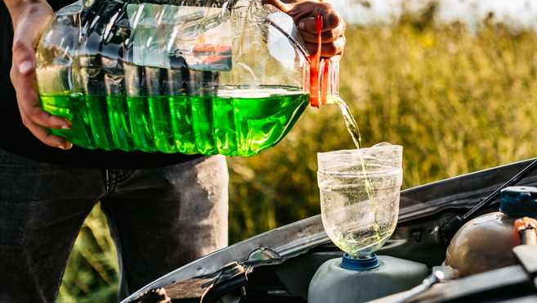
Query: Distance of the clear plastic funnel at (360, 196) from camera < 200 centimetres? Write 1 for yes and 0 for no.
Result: 1
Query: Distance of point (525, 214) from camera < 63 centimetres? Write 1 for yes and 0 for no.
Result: 0
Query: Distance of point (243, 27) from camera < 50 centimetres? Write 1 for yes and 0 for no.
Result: 0
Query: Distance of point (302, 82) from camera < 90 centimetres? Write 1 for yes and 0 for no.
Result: 0
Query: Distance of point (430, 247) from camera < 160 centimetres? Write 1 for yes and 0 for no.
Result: 1
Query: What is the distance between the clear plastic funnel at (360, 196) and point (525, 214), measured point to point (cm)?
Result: Around 19.1 centimetres, point to point.
